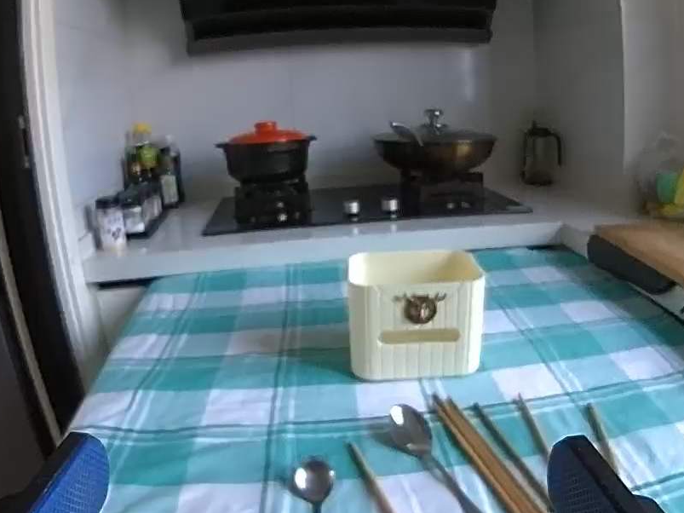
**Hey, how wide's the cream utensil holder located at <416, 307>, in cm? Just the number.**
15.8

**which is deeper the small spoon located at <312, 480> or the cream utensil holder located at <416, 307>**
cream utensil holder

